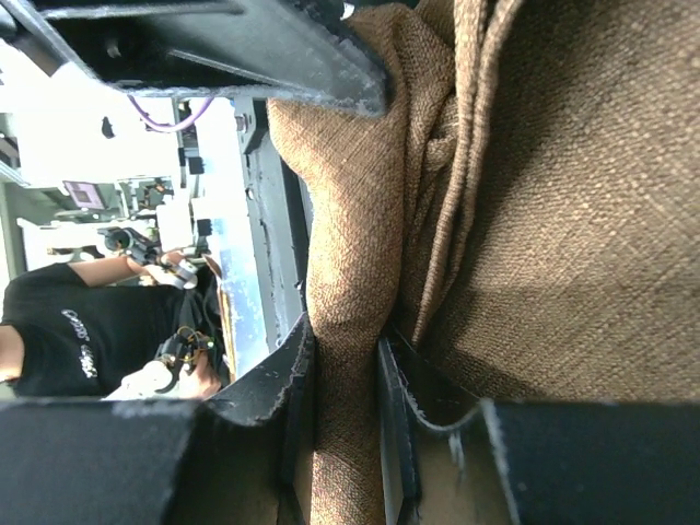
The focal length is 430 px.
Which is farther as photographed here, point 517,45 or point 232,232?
point 232,232

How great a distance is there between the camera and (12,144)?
2.593m

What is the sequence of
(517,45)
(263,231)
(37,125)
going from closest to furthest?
(517,45)
(263,231)
(37,125)

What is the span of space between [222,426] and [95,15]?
0.358 feet

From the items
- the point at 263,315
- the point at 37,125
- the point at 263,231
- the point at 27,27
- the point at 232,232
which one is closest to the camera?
the point at 27,27

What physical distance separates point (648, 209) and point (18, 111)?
325.7 centimetres

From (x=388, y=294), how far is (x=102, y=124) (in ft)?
9.513

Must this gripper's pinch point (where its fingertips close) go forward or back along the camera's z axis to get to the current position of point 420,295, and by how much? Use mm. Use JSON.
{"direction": "back", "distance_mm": 31}

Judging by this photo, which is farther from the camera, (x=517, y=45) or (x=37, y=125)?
(x=37, y=125)

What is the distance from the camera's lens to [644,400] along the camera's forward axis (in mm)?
70

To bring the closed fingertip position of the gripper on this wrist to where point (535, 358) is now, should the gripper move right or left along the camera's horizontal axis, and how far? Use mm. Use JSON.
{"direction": "right", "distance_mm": 40}

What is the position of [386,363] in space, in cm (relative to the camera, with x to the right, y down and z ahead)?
(0.8, 2.4, 10.5)

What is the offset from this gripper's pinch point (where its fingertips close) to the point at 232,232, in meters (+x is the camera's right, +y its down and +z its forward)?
(-0.139, -0.060, 0.346)

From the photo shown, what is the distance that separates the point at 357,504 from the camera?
0.388 ft

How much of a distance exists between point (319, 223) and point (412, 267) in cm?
2.8

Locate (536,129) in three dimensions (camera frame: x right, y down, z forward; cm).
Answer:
(3.5, -2.7, 8.2)

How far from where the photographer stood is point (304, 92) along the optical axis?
10.6cm

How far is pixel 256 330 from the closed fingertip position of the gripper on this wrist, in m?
0.301

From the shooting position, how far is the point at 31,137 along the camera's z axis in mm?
2514

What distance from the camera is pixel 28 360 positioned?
784mm

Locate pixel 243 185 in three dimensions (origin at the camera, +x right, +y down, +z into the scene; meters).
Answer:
(-0.095, -0.070, 0.364)

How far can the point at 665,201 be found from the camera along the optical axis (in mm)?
63

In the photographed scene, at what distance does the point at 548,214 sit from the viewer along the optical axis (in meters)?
0.082

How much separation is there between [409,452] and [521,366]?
0.038m

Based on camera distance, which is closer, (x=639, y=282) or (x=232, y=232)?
(x=639, y=282)

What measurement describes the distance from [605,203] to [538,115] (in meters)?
0.022

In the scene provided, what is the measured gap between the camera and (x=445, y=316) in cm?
11.7
